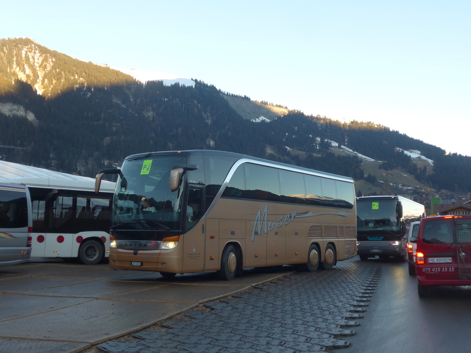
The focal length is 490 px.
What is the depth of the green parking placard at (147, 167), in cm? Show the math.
Endpoints: (148, 159), (144, 174)
Real span ≈ 40.1 cm
Span in pixels = √((148 - 144)² + (174 - 159)²) = 16 px
Distance from the camera = focal length · real span / span in pixels = 490 · 40.1 / 16 = 1228.1 cm
